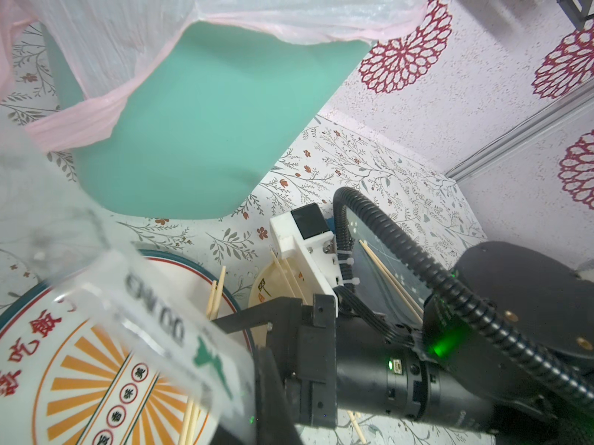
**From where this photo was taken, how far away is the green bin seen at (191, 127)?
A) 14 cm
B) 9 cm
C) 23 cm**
A

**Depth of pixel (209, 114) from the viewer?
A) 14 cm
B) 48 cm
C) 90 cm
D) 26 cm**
A

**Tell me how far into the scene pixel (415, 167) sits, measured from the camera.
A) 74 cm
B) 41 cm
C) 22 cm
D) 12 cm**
A

